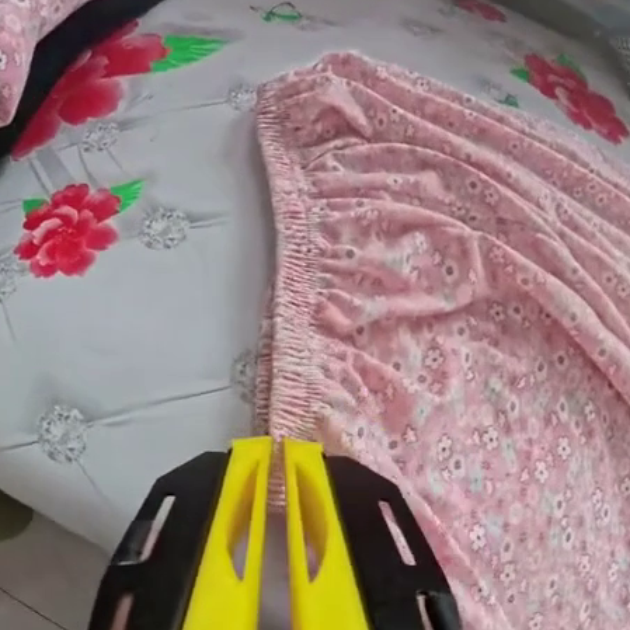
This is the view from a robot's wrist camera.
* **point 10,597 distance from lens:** 27.4 inches
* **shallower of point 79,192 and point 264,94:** point 79,192
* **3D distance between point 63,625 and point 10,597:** 7.6 inches
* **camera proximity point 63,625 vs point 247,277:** point 247,277
